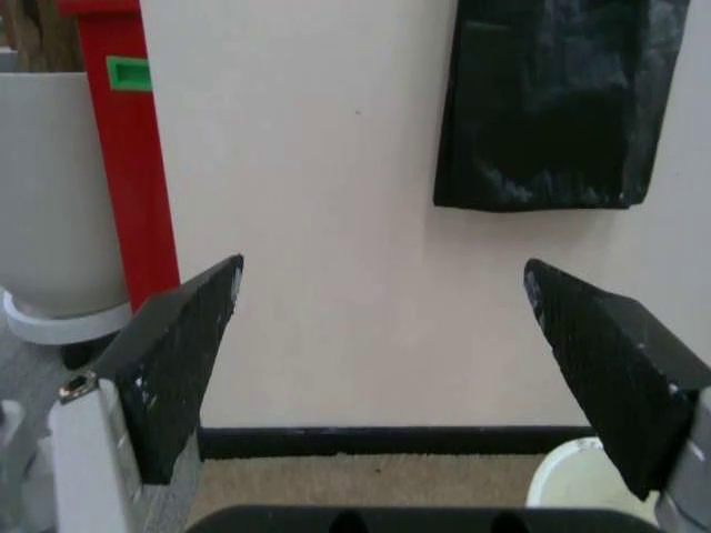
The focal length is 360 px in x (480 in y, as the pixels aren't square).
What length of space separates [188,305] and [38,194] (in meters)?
0.838

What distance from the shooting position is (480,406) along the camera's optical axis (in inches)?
27.15

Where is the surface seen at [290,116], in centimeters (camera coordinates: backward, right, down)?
(-49.2, -8.5, -15.6)

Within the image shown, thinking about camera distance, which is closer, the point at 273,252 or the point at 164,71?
the point at 164,71

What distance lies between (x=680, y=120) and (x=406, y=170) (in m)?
0.400

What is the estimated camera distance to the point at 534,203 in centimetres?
48.2

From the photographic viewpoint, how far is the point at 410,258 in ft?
1.887

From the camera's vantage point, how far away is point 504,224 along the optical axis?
56.2 centimetres

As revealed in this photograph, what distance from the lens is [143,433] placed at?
0.249 feet

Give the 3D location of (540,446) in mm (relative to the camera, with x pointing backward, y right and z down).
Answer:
(-720, 379, 270)

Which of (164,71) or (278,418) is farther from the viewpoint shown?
(278,418)

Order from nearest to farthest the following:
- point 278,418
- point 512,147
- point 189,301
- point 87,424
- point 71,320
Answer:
point 87,424
point 189,301
point 512,147
point 278,418
point 71,320

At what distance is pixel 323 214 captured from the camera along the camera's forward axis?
1.784ft

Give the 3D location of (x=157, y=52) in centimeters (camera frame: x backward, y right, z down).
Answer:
(-46.2, -25.3, -20.9)

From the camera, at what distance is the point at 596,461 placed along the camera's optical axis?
0.405 m

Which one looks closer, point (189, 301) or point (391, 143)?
point (189, 301)

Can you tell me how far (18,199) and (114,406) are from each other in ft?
2.867

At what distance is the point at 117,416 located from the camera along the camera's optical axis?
7.0 centimetres

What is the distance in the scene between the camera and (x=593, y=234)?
1.882 feet

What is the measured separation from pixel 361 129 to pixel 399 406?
0.393 metres

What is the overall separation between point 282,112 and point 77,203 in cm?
52.6

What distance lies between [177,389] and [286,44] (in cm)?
44.5

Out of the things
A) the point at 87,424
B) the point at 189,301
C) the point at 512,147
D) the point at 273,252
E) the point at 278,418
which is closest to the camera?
the point at 87,424
